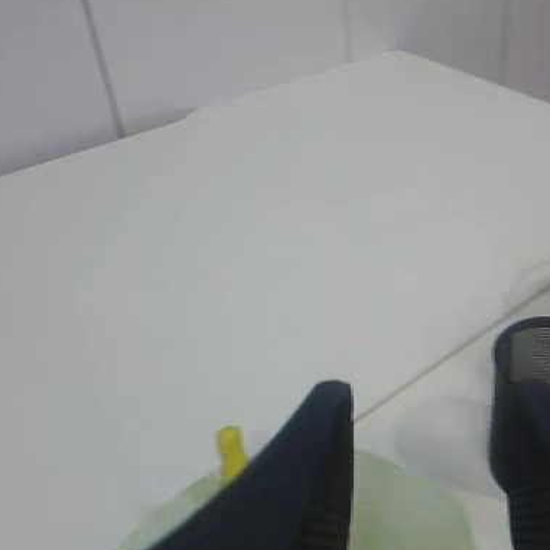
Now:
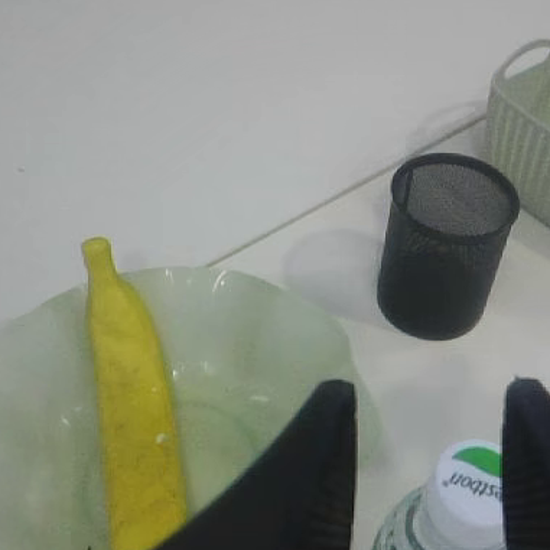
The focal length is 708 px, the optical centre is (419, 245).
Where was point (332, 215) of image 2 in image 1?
[437, 382]
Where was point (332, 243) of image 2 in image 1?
[440, 411]
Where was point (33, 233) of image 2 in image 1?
[167, 421]
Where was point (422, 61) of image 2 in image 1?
[509, 222]
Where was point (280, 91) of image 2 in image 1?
[380, 265]
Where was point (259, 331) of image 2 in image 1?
[378, 510]
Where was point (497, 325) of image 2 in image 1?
out of view
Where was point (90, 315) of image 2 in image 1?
hidden
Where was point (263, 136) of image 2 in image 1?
[367, 309]
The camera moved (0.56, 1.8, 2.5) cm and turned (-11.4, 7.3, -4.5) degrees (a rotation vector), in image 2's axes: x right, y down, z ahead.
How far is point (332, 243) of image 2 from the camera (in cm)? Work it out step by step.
Match in image 1: (440, 411)
Lens distortion: small
With the camera's turn undone = (440, 411) rotated by (11.4, -7.3, 4.5) degrees = (343, 265)
Disparity in y = 265 - 243 = 22 px
Pixels from centre = 265 - 245 = 20 px
Depth = (focal length * move down - pixels from centre * move ahead) / disparity = (708 * 1.8 - 20 * 2.5) / 22 = (1274.4 - 50) / 22 = 1224.4 / 22 = 55.7 cm
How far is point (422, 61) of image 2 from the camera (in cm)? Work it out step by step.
Match in image 1: (509, 222)
Lens distortion: small
With the camera's turn undone = (509, 222) rotated by (11.4, -7.3, 4.5) degrees = (426, 83)
Disparity in y = 83 - 61 = 22 px
Pixels from centre = 83 - 245 = -162 px
Depth = (focal length * move down - pixels from centre * move ahead) / disparity = (708 * 1.8 - (-162) * 2.5) / 22 = (1274.4 - (-405)) / 22 = 1679.4 / 22 = 76.3 cm
